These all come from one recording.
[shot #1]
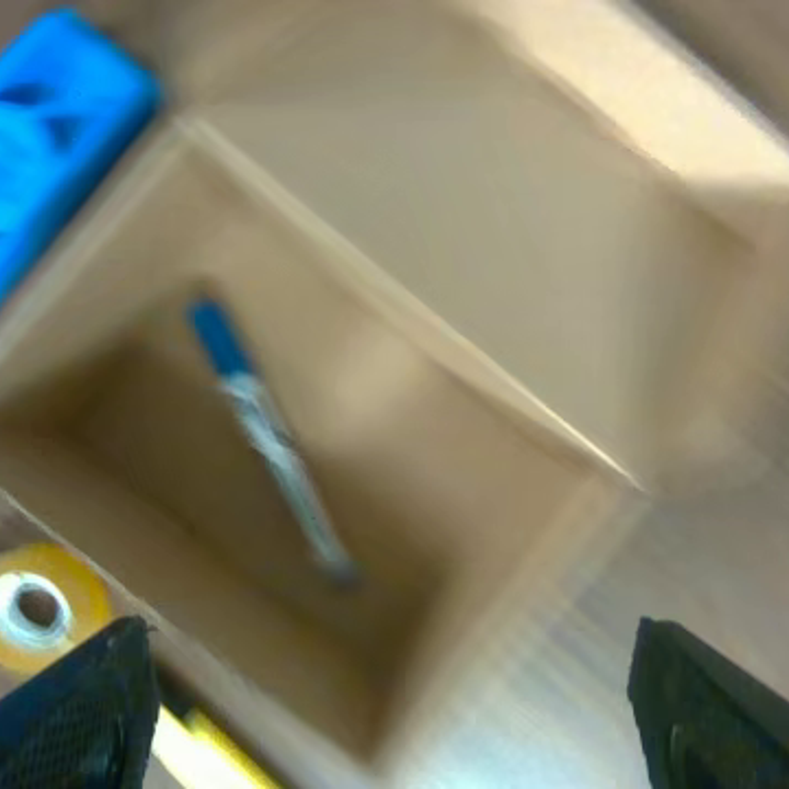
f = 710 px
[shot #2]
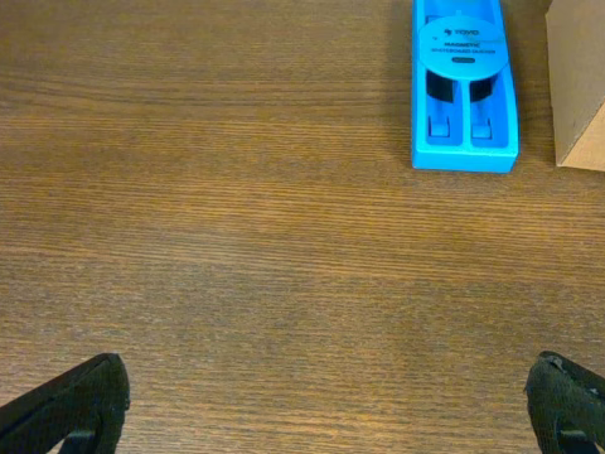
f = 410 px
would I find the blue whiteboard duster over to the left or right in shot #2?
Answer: Right.
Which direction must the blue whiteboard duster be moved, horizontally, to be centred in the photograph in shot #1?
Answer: Right.
